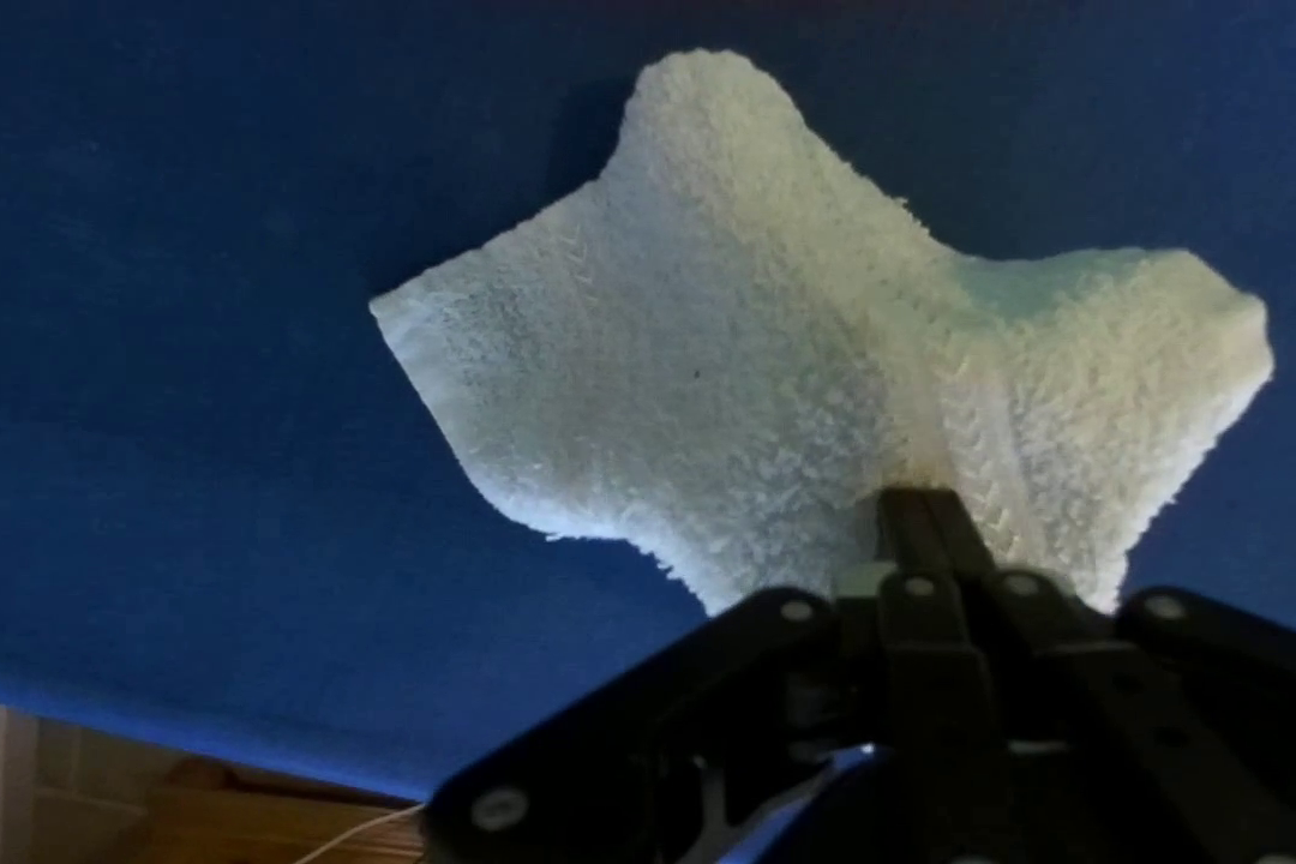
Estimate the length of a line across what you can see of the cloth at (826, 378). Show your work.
Physical span ~ 16.8 cm
Edge pixels: (501, 235), (1149, 520)
Span in pixels = sqrt((1149 - 501)**2 + (520 - 235)**2) = 708 px
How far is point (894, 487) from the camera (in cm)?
16.7
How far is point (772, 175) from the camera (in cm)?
19.1
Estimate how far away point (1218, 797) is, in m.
0.078
